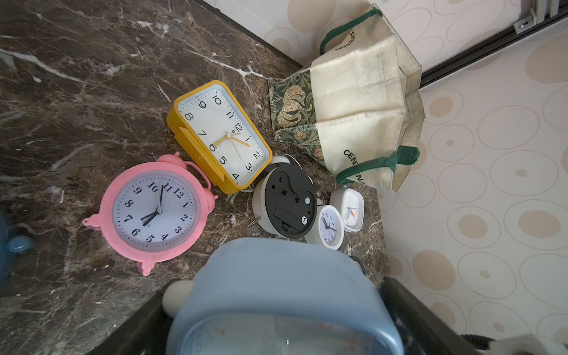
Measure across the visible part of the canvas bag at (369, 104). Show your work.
Actual span ≈ 29.9 cm
Opposite edges: (311, 156), (418, 63)
Span in pixels = √((418 - 311)² + (156 - 63)²) = 142 px
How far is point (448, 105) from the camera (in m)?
0.597
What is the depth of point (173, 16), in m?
0.321
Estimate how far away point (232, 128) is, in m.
0.316
